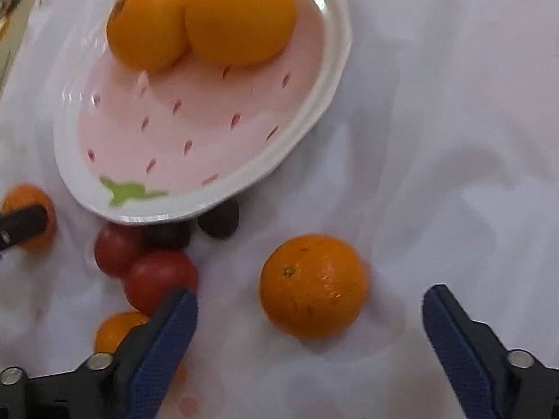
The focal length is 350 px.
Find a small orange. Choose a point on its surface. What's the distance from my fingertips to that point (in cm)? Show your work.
Where the fingertips would meet: at (312, 294), depth ≈ 12.9 cm
Small orange: at (312, 285), depth ≈ 12.3 cm
Ahead = object depth - fingertip depth = 12.3 - 12.9 = -0.6 cm
Right of the fingertips ≈ 0.0 cm
Down from the fingertips ≈ -0.5 cm
Total distance = sqrt(ahead^2 + right^2 + down^2) = sqrt((-0.6)^2 + 0.0^2 + (-0.5)^2) = 0.8 cm
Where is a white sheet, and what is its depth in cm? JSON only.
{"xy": [527, 130], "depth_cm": 14.3}
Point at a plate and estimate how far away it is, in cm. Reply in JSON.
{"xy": [147, 148], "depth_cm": 19.3}
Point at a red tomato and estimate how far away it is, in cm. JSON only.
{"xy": [163, 270], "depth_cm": 15.1}
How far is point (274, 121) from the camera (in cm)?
17.4
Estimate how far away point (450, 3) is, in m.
0.164
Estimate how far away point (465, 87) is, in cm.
15.2
